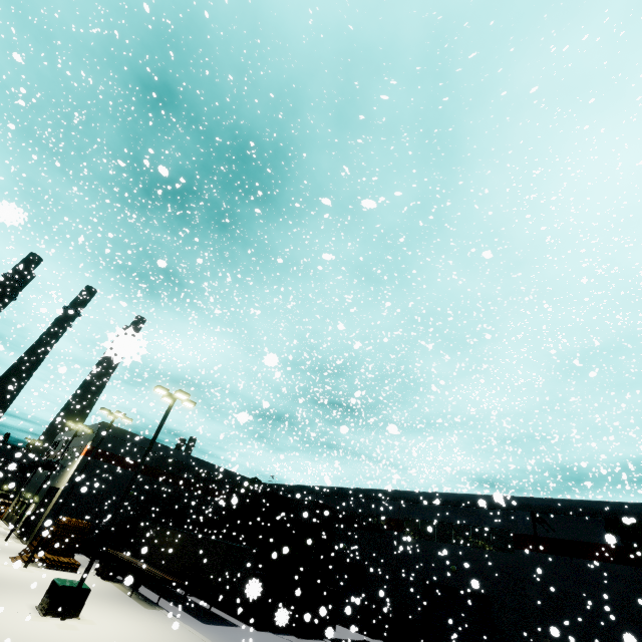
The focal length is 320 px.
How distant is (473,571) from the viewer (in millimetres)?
24078

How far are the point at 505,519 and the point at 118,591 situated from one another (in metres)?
27.1

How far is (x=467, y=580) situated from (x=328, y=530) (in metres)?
11.0

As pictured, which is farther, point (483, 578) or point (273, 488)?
point (273, 488)

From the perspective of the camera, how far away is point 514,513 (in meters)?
24.4

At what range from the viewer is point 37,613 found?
1302cm

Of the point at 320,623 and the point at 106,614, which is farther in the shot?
the point at 320,623

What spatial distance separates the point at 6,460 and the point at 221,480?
64366mm

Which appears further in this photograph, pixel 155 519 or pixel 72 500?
pixel 155 519

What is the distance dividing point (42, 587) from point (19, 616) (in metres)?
5.89

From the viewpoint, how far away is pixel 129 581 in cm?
619

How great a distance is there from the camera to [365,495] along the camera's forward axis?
33.3 metres

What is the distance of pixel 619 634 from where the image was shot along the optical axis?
59.6 ft

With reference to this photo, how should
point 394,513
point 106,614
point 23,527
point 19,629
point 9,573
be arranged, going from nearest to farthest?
point 19,629, point 106,614, point 9,573, point 394,513, point 23,527

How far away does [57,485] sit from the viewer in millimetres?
32750

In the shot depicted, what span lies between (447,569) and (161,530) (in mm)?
23788

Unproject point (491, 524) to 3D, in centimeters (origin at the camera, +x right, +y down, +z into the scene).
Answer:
(1323, 1581, 2498)

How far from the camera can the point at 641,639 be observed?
1759 cm

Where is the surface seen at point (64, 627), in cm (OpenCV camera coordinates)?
(-984, 1177, 1233)

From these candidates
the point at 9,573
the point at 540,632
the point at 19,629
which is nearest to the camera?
the point at 19,629

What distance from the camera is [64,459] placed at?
37.2 meters

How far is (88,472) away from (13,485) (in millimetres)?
31470

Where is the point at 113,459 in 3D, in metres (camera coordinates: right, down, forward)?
(-21.70, 14.55, 33.62)
